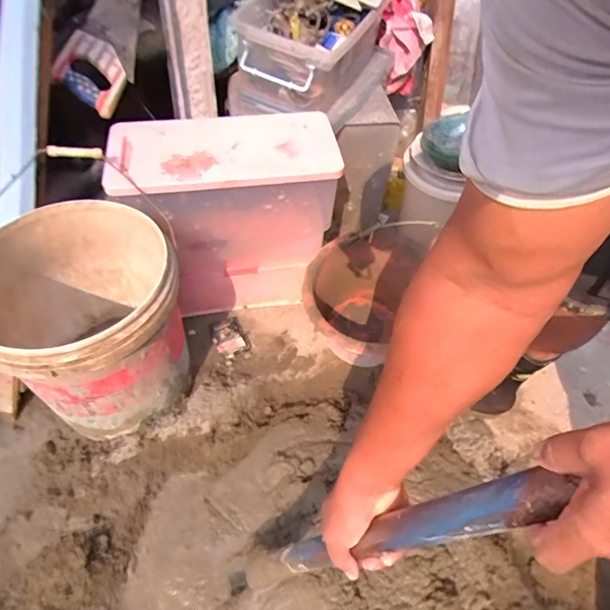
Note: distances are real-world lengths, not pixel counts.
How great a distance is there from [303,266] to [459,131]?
18.43 inches

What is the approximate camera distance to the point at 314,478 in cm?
76.9

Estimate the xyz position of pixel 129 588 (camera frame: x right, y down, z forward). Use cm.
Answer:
(-28.3, 45.6, 72.5)

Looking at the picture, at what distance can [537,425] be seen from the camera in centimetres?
93.7

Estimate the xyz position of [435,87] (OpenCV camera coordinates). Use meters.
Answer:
(0.347, -0.579, 1.180)

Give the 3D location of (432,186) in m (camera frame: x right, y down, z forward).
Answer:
(0.290, -0.270, 1.016)

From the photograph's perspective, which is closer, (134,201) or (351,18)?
(134,201)

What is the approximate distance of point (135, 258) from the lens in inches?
33.04

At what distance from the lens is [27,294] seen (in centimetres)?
80.5

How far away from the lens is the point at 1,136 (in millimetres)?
808

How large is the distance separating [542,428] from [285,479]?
54.5 cm

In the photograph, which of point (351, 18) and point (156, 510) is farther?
point (351, 18)

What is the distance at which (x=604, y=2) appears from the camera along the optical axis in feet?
0.58

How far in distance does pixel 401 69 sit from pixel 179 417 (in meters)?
0.94

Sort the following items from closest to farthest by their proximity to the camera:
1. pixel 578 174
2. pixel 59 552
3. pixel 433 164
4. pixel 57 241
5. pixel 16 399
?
pixel 578 174
pixel 59 552
pixel 57 241
pixel 16 399
pixel 433 164

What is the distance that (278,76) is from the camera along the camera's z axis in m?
0.84

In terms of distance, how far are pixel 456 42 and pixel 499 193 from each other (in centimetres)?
132.9

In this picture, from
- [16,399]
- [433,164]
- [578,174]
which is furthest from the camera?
[433,164]

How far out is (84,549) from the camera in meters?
0.70

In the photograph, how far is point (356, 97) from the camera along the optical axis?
0.93m

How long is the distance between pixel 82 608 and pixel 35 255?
56.8 centimetres

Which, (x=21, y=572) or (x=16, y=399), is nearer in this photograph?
(x=21, y=572)

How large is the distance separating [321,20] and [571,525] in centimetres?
89.1
